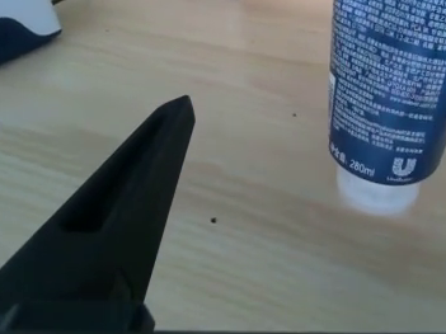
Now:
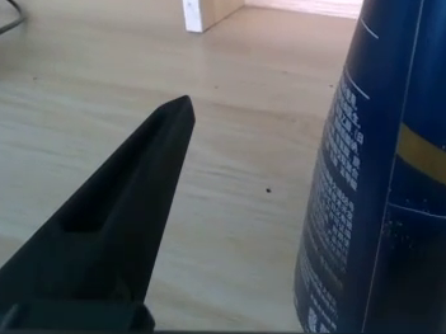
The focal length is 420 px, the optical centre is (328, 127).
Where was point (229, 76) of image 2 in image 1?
[263, 34]
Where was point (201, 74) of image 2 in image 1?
[239, 31]
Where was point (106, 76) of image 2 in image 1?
[162, 31]
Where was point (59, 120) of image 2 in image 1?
[129, 62]
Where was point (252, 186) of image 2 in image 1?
[281, 113]
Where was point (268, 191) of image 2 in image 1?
[294, 117]
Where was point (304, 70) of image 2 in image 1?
[326, 31]
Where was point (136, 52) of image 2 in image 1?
[185, 13]
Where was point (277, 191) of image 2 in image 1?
[300, 117]
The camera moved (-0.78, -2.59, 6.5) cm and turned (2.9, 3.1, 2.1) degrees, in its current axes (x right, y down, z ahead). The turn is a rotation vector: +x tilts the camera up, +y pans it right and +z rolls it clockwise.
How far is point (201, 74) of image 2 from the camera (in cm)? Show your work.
Match in image 1: (239, 31)
Lens distortion: small
Corrected for the turn = (239, 31) rotated by (-2.9, -3.1, -2.1) degrees = (213, 56)
Shift in y = 56 − 74 = -18 px
Pixels from centre = 56 − 127 = -71 px
Depth = (focal length × move down − pixels from centre × move ahead) ÷ shift = (420 × (-2.59) − (-71) × 6.5) ÷ (-18) = (-1087.8 − (-461.5)) ÷ (-18) = -626.3 ÷ (-18) = 34.8 cm
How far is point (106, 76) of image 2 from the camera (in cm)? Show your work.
Match in image 1: (162, 31)
Lens distortion: small
Corrected for the turn = (162, 31) rotated by (-2.9, -3.1, -2.1) degrees = (134, 58)
Shift in x = 134 − 106 = 28 px
Pixels from centre = 134 − 328 = -194 px
Depth = (focal length × move right − pixels from centre × move ahead) ÷ shift = (420 × (-0.78) − (-194) × 6.5) ÷ 28 = (-327.6 − (-1261)) ÷ 28 = 933.4 ÷ 28 = 33.3 cm
